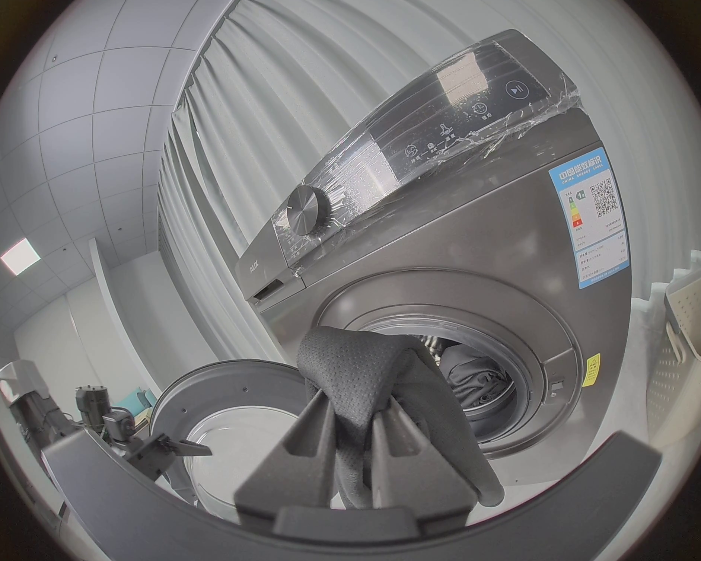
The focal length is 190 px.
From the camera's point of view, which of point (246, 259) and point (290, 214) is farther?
point (246, 259)

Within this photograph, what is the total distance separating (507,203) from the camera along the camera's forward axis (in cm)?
12.7

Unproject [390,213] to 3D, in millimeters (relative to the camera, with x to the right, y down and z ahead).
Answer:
(39, -65, 181)

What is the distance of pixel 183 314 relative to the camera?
10.323 ft

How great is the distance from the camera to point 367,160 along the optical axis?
0.17 metres

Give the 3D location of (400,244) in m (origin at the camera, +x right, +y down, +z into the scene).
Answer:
(0.050, -0.037, 0.192)

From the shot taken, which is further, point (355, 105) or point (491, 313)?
point (355, 105)

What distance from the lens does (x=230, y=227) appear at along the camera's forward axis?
1217 millimetres

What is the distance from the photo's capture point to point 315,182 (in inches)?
8.42

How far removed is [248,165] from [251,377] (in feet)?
3.83

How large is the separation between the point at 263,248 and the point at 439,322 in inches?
11.53

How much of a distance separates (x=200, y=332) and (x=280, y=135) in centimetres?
415.1

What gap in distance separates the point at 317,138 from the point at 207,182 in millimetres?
1023

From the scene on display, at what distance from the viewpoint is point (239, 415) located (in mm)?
284

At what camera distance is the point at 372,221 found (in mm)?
193

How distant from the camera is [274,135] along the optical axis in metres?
0.81
